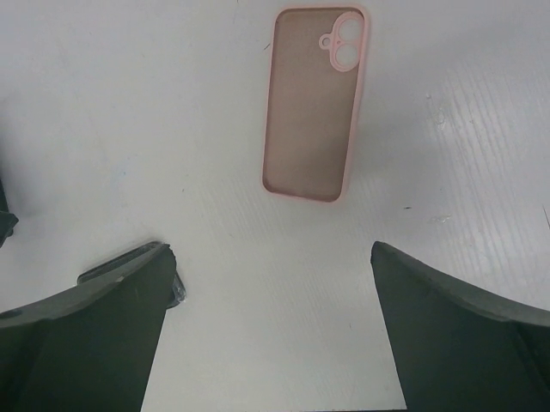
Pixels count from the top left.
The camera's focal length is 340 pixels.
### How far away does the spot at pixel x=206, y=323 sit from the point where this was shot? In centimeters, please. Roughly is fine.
~37 cm

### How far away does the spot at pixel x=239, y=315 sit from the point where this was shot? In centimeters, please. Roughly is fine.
~35 cm

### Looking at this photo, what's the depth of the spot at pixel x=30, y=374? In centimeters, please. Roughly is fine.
~6 cm

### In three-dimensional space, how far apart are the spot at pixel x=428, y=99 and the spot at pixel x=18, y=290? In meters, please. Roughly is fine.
~0.59 m

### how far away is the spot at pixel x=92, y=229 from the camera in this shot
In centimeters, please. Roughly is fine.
~40 cm

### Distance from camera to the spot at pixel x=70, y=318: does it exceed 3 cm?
yes

